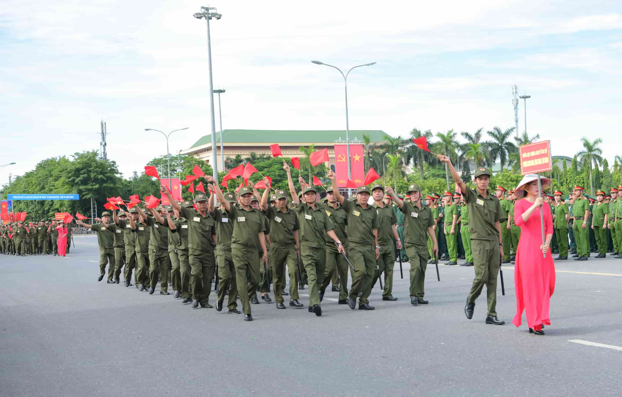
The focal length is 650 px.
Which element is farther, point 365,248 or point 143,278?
point 143,278

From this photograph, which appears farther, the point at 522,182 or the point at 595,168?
the point at 595,168

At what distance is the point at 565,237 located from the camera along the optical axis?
17.2 metres

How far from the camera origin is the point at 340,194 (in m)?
9.88

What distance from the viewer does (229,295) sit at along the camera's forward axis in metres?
10.1

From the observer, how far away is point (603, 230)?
17.5 metres

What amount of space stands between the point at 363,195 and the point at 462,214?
305 inches

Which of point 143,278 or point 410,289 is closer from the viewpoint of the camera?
point 410,289

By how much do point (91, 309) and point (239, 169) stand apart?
11.4ft

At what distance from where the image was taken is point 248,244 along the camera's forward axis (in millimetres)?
9594

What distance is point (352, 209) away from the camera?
10008mm

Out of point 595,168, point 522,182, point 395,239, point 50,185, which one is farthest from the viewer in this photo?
point 50,185

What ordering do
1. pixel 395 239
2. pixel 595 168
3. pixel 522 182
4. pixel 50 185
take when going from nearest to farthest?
pixel 522 182 < pixel 395 239 < pixel 595 168 < pixel 50 185

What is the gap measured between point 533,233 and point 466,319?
1.68 metres

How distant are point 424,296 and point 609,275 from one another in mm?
4213

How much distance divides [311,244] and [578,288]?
4.72 meters

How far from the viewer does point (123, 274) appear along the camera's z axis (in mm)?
18688

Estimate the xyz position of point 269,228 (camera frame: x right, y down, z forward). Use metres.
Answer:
(-0.67, 0.48, 10.52)

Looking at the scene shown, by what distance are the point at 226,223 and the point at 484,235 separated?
13.4 feet

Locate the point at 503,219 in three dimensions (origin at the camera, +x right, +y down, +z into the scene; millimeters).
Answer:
(2469, 269, 8344)

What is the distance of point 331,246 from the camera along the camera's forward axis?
10.5 metres

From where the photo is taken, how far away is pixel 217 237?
10.1 m

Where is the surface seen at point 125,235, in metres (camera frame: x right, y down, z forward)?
(-4.39, 0.88, 15.38)
